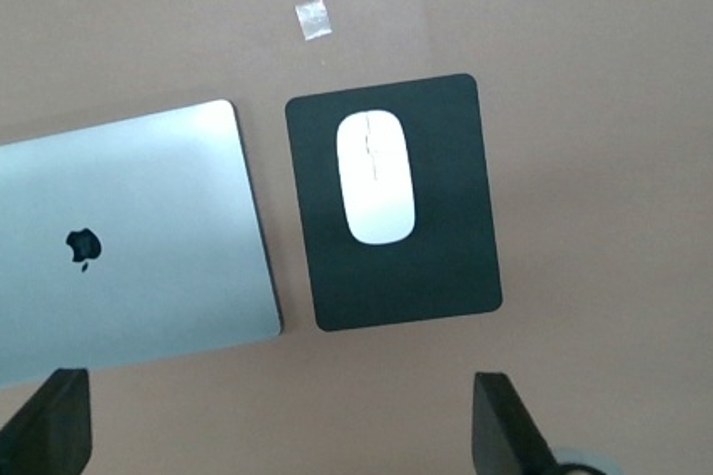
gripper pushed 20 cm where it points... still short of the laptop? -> yes
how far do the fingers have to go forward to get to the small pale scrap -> 39.9 cm
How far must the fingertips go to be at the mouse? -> 39.0 cm
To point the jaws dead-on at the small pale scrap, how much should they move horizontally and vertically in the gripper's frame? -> 0.0 cm right; 13.4 cm up
